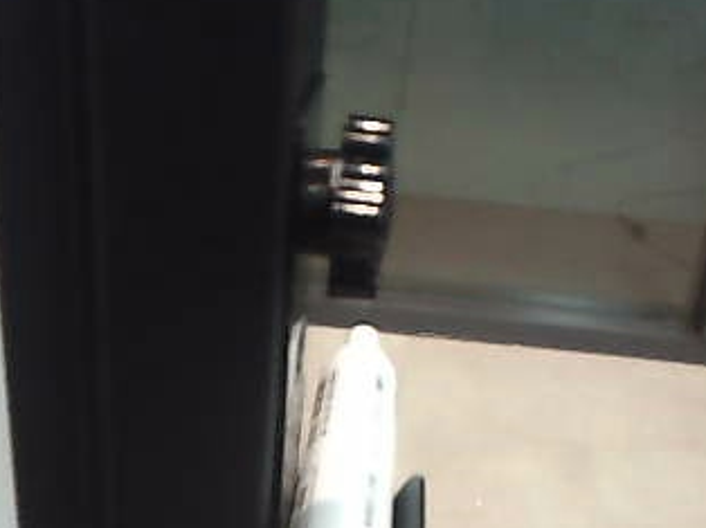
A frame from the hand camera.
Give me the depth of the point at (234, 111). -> 10.1 cm or so.
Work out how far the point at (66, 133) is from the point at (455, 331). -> Just about 184.1 cm.
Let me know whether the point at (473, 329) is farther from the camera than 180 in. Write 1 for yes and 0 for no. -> 0
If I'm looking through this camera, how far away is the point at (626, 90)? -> 175.4 cm.
